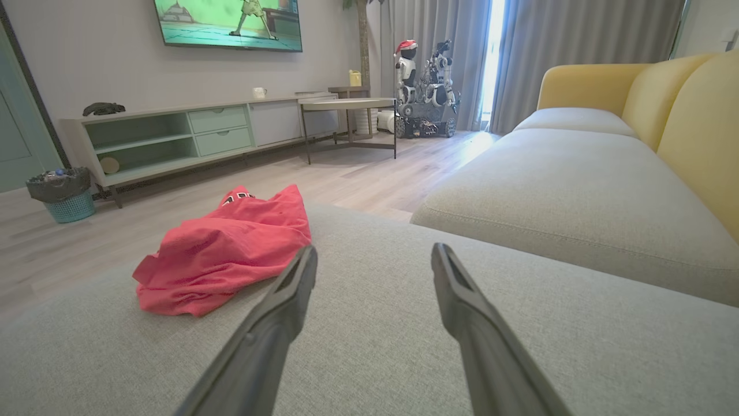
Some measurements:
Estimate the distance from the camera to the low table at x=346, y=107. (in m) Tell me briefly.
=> 2.07 metres from the camera.
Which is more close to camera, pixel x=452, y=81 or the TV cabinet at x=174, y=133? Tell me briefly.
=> The TV cabinet at x=174, y=133 is closer to the camera.
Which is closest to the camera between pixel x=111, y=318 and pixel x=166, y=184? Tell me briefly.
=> That would be pixel x=111, y=318.
